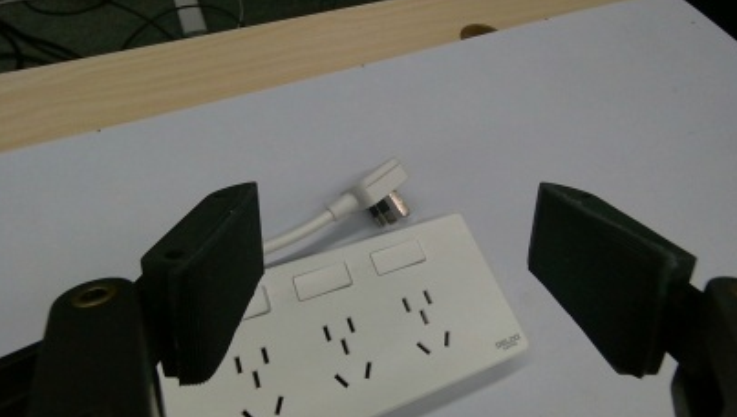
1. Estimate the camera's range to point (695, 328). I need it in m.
0.066 m
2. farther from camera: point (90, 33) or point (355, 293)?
point (90, 33)
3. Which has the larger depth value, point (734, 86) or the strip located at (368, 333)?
point (734, 86)
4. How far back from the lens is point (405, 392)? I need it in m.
0.191 m
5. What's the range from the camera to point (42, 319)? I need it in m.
0.211 m
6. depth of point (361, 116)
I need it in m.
0.301 m
